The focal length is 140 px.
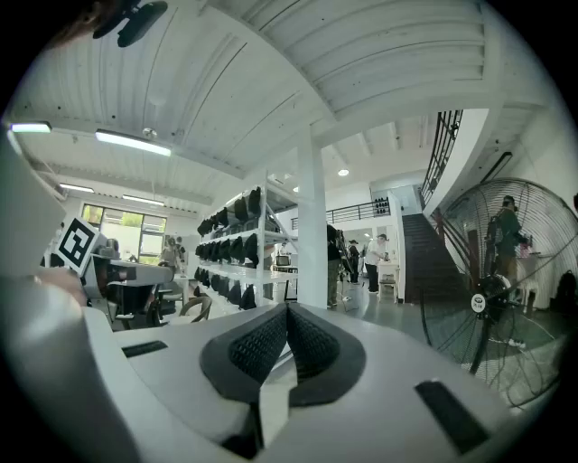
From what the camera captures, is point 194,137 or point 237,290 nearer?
point 237,290

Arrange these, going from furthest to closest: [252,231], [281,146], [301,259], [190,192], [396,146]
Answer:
[396,146], [190,192], [281,146], [301,259], [252,231]

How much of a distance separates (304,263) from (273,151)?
1.723m

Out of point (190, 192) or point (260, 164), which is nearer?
point (260, 164)

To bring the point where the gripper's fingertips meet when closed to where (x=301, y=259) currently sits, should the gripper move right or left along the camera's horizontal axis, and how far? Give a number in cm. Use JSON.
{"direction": "right", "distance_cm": 12.3}

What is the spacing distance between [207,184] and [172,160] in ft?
3.244

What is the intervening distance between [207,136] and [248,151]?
67.2 centimetres

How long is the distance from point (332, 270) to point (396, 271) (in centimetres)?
153.3

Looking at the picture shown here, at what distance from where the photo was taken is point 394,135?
13.675ft

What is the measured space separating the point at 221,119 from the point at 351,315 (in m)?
3.334

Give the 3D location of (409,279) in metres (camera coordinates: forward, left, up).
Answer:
(2.013, -2.282, -0.889)

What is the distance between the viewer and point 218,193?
3.301m

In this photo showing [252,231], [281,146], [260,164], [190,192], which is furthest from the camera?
[190,192]

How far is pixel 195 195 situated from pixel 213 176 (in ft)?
3.935

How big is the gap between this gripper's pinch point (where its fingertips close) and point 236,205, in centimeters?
127.9

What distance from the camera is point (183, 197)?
303.4 cm

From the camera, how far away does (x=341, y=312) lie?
199.5 cm

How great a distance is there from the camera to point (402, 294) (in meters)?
2.050

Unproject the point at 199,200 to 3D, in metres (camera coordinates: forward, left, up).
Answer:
(3.342, 2.520, 0.916)

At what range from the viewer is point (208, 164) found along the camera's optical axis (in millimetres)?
1914

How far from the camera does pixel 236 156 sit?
203.4cm

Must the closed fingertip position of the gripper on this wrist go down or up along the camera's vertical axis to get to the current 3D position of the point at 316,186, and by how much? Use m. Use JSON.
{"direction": "up", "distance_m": 0.535}

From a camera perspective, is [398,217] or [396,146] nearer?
[398,217]

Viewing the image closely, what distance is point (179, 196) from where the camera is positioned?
9.642 ft

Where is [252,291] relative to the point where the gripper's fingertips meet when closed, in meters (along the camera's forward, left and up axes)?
(0.913, 0.289, -0.415)

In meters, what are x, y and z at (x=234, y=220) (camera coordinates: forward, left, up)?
(1.574, 0.665, 0.156)

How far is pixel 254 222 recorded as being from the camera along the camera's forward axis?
1.371 m
